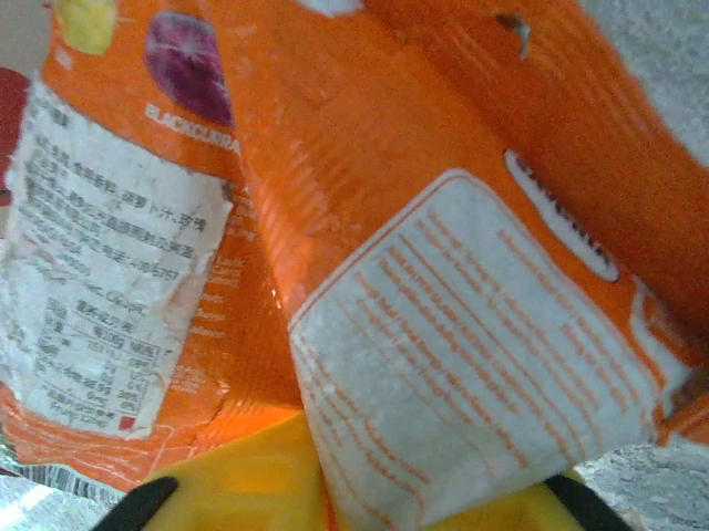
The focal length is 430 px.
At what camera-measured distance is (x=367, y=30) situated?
0.06 meters

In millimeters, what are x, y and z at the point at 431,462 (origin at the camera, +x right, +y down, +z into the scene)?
(11, 28, 60)

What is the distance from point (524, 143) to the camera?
0.07 metres

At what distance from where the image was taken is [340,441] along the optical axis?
6.3 centimetres

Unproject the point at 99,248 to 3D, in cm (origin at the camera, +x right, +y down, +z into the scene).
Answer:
(-4.1, -0.3, 6.8)

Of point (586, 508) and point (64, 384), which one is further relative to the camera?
point (64, 384)

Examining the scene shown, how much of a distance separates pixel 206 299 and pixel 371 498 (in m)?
0.04

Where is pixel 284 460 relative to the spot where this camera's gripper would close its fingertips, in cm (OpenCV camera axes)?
(-1.3, -0.4, -2.4)

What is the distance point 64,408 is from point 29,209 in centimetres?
3.6

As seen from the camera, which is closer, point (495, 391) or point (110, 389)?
point (495, 391)

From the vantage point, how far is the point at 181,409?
3.27 inches

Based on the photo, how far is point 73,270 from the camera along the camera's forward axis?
7.0 cm

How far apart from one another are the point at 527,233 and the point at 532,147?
16 mm

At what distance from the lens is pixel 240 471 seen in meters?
0.07

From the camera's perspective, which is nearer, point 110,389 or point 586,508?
point 586,508

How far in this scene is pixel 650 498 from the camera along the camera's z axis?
0.297 feet

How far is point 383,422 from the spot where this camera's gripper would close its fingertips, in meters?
0.04

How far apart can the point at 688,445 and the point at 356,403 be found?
0.237 ft

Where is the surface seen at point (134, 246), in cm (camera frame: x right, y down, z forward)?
(-3.5, -0.3, 6.8)

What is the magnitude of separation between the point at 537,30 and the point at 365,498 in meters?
0.07

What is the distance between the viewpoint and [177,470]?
0.07m

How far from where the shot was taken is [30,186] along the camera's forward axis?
6.8cm

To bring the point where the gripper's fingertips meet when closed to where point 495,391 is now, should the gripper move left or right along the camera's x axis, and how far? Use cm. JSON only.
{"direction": "right", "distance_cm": 1.8}

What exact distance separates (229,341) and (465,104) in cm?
5.6
